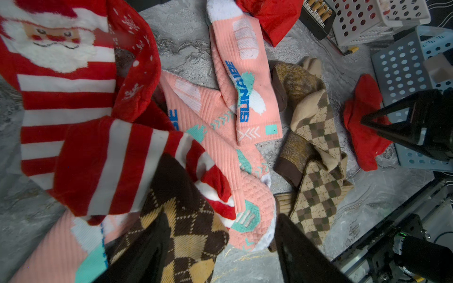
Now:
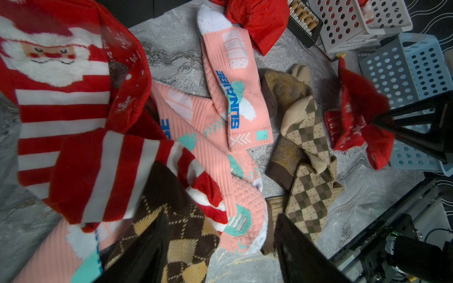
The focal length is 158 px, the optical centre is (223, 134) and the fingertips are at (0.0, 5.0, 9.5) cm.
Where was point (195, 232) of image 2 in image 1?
[205, 227]
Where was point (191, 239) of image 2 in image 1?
[200, 235]
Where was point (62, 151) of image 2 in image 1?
[66, 140]
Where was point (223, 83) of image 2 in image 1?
[233, 74]
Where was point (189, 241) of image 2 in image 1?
[198, 237]
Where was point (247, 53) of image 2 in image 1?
[258, 44]
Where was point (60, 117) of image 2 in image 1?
[64, 105]
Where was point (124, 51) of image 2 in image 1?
[131, 36]
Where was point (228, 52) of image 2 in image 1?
[238, 42]
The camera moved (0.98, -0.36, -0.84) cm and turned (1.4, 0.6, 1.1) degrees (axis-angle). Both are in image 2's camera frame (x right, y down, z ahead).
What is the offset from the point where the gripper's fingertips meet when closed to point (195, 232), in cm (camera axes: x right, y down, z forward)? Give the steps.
Match in image 1: (205, 227)
Lens distortion: small
With the camera's turn undone = (205, 227) rotated by (-1.4, -0.6, -1.1) degrees = (205, 233)
Shift in x = 205 - 195 = 10 px
Pixels from centre = 205 - 223 = -18 px
Depth = (focal length * move right - pixels from centre * move ahead) / shift = (158 * 0.98 - (-18) * (-0.84)) / 10 = (154.84 - 15.12) / 10 = 139.72 / 10 = 14.0 cm
Right of the camera: about -2.5 cm
Down from the camera: about 8.1 cm
From the fingertips = (right, down, depth) - fingertips = (-2.5, 8.1, 14.0) - (0.0, 5.0, 9.5) = (-2.5, 3.1, 4.5) cm
Between the fingers? no
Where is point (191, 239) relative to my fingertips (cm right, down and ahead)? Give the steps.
Match in image 1: (200, 235)
Lens distortion: small
With the camera's turn undone = (200, 235) rotated by (-1.4, -0.6, -1.1) degrees = (200, 241)
Shift in x = 200 - 191 = 9 px, too small to triangulate
Estimated depth: about 14.4 cm
Right of the camera: about -2.9 cm
Down from the camera: about 9.0 cm
From the fingertips = (right, down, depth) - fingertips = (-2.9, 9.0, 14.4) - (0.0, 5.0, 9.5) = (-2.9, 4.0, 4.9) cm
Between the fingers? no
